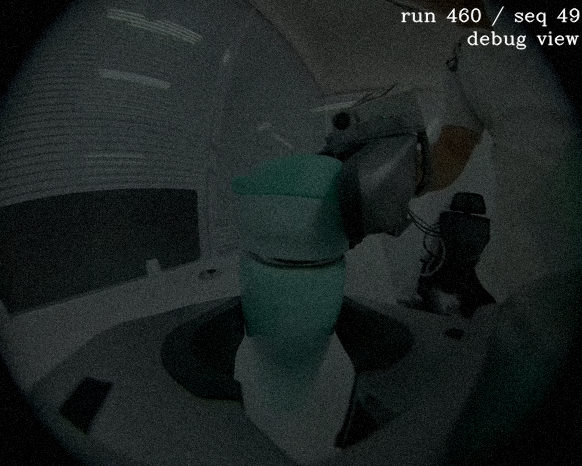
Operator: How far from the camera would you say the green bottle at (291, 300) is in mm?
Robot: 55 mm.
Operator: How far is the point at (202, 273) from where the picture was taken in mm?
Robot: Roughly 367 mm.
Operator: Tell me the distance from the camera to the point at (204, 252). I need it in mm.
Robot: 466 mm, roughly.
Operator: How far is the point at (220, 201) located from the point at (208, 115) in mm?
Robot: Straight line: 352 mm.
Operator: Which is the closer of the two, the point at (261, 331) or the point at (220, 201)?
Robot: The point at (261, 331), it seems.
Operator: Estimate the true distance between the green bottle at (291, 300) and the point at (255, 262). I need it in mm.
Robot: Close to 23 mm.
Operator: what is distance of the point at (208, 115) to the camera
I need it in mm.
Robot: I'd estimate 387 mm.
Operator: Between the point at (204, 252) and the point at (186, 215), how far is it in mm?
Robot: They're about 159 mm apart.
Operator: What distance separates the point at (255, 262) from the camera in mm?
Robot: Depth: 59 mm.
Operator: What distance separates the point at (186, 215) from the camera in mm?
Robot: Its depth is about 377 mm.
